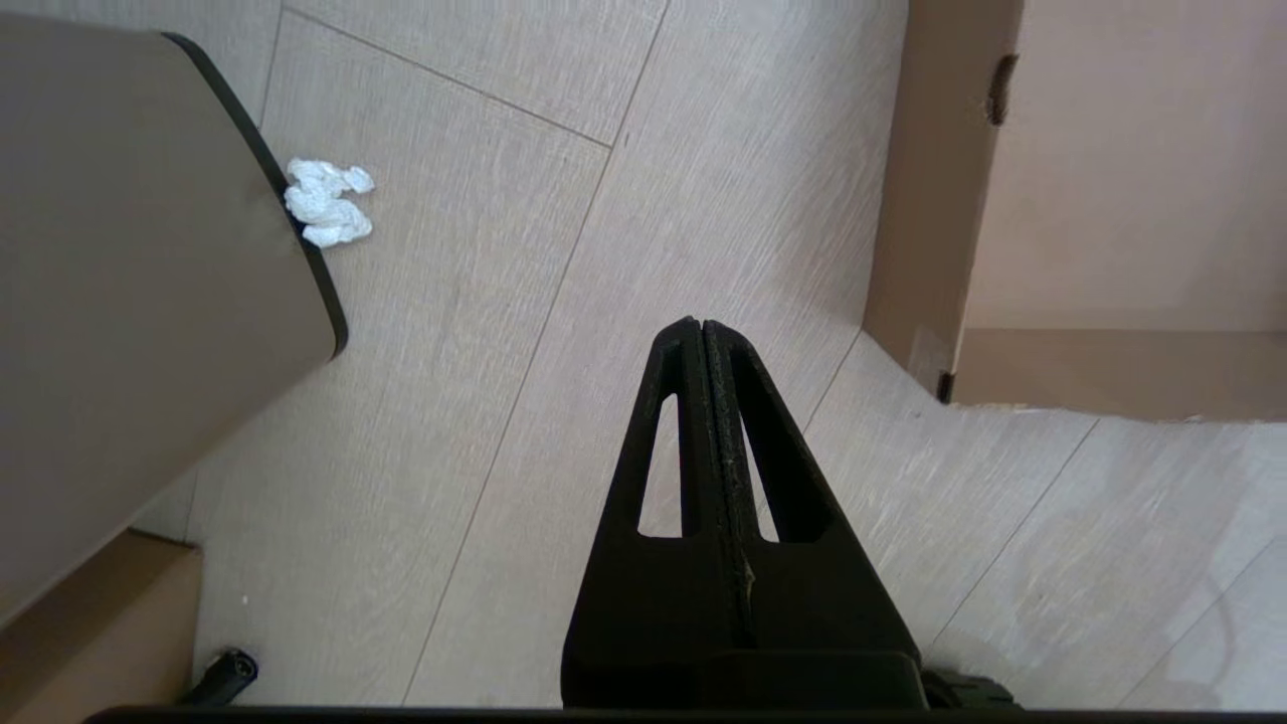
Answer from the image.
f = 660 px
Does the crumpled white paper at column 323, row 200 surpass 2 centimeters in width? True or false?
True

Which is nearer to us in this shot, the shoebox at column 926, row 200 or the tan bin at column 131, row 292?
The tan bin

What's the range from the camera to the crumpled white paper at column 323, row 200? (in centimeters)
39.8 centimeters

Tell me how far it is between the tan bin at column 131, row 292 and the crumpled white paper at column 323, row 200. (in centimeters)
14.0 centimeters

